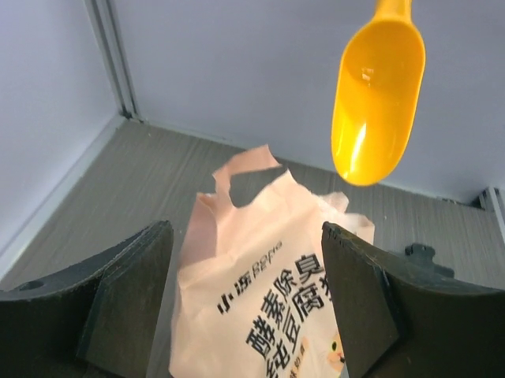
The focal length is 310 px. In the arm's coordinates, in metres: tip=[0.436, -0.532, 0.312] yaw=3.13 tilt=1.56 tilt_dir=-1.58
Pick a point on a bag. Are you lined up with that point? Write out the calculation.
Bag: pixel (253, 316)
Spot straight below the gripper: (239, 294)
Gap right in the image ≈ 0.011 m
Gap up in the image ≈ -0.011 m
Image right, in the arm's axes = (cos(yaw), sin(yaw)) = (cos(3.13), sin(3.13)) = (-1.000, 0.012)
Image up, in the arm's axes = (-sin(yaw), cos(yaw)) = (-0.012, -1.000)
Move = gap right * image right + gap up * image up = 0.011 * (-1.000, 0.012) + (-0.011) * (-0.012, -1.000) = (-0.011, 0.011) m
Goal = tip + move = (0.436, -0.532) + (-0.011, 0.011) = (0.425, -0.521) m
Length of the move = sqrt((-0.011)^2 + 0.011^2) = 0.016 m
Lined up (within 0.02 m)? 0.016 < 0.02, so yes
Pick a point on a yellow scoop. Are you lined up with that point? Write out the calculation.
Yellow scoop: pixel (383, 58)
Spot straight below the gripper: (239, 294)
Gap right in the image ≈ 0.097 m
Gap up in the image ≈ 0.135 m
Image right, in the arm's axes = (cos(yaw), sin(yaw)) = (cos(3.13), sin(3.13)) = (-1.000, 0.012)
Image up, in the arm's axes = (-sin(yaw), cos(yaw)) = (-0.012, -1.000)
Move = gap right * image right + gap up * image up = 0.097 * (-1.000, 0.012) + 0.135 * (-0.012, -1.000) = (-0.099, -0.134) m
Goal = tip + move = (0.436, -0.532) + (-0.099, -0.134) = (0.337, -0.666) m
Length of the move = sqrt((-0.099)^2 + (-0.134)^2) = 0.167 m
Lined up (within 0.02 m)? 0.167 >= 0.02, so no
